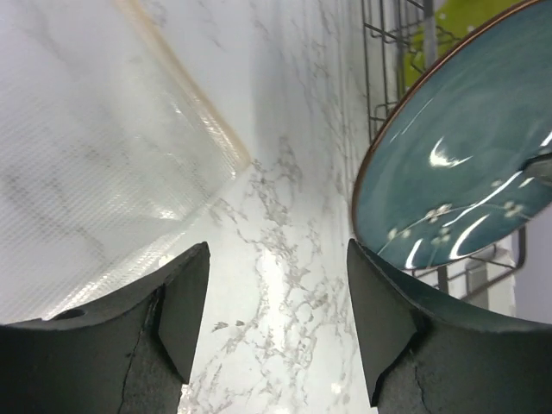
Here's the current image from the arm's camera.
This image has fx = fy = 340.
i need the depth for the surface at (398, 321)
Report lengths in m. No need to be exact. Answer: About 0.08 m from the camera.
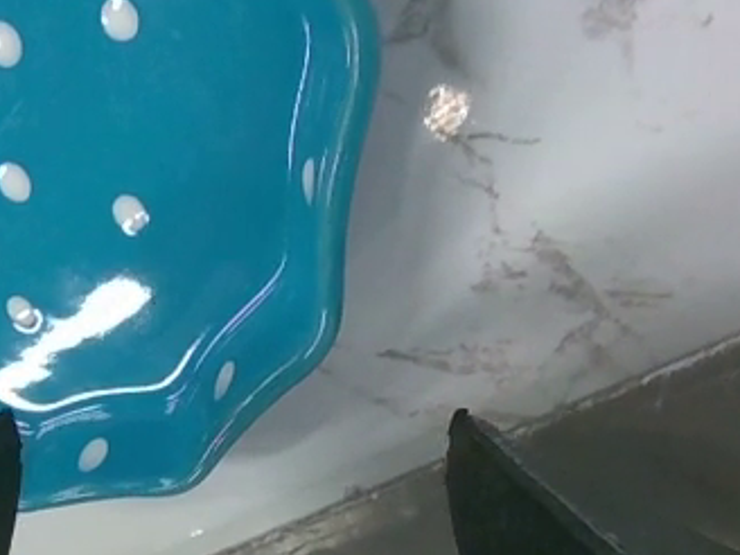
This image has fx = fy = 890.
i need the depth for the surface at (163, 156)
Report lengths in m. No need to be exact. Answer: About 0.16 m from the camera.
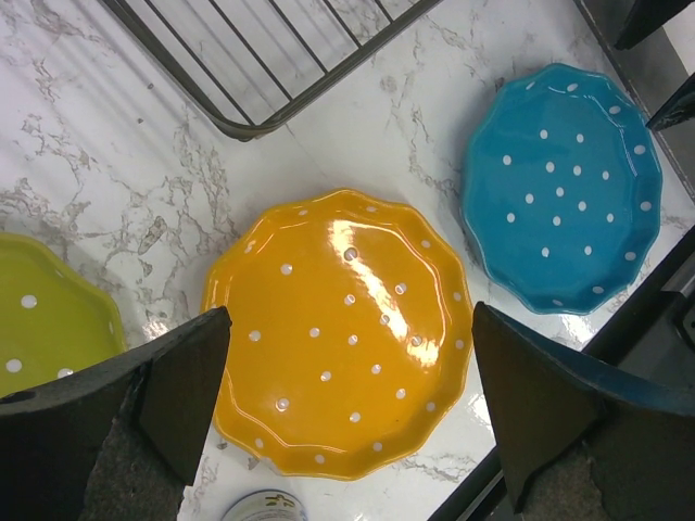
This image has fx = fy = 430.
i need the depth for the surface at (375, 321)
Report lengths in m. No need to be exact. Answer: About 0.30 m from the camera.
